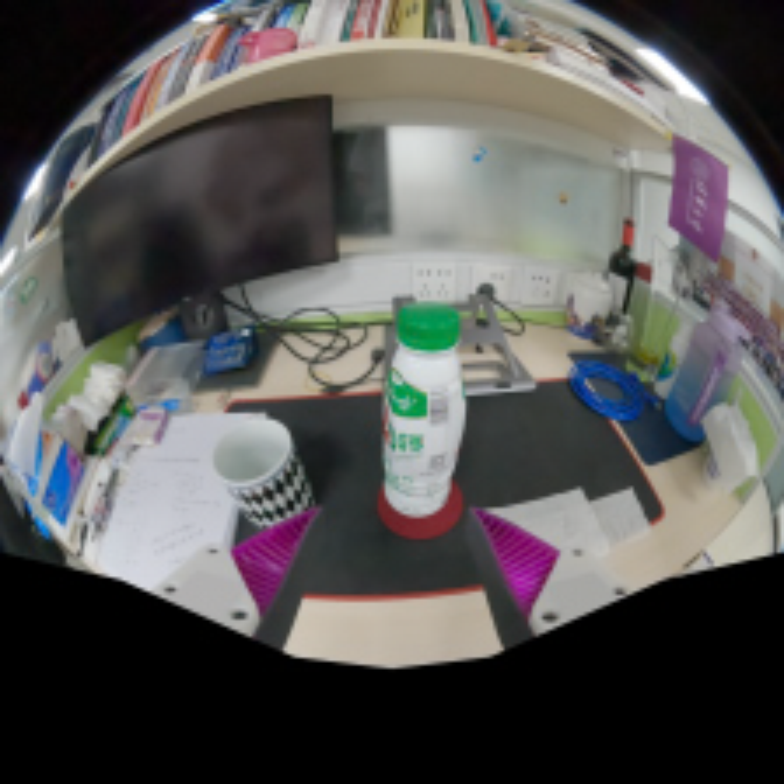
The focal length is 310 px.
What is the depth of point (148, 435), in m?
0.34
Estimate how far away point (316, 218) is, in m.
0.43
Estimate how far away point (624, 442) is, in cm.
33.5
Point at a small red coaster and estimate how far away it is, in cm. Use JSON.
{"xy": [432, 526], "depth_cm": 27.4}
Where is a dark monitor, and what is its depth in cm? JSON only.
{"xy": [246, 194], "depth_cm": 36.4}
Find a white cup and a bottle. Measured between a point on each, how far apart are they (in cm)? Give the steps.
White cup: pixel (257, 460), depth ≈ 28.1 cm
Bottle: pixel (425, 393), depth ≈ 19.4 cm
Gap in the image plane ≈ 17.2 cm
Depth gap = 28.1 - 19.4 = 8.7 cm
Total distance = sqrt(gap in the image plane^2 + depth gap^2) = sqrt(17.2^2 + 8.7^2) = 19.3 cm
